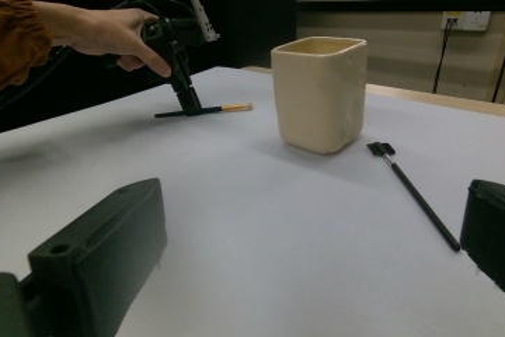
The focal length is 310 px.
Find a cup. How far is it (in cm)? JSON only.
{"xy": [319, 90], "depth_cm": 29.9}
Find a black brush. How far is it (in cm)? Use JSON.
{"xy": [415, 193], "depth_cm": 26.9}
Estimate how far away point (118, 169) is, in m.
0.359
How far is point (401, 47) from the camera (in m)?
1.423
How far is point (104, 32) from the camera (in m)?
0.370
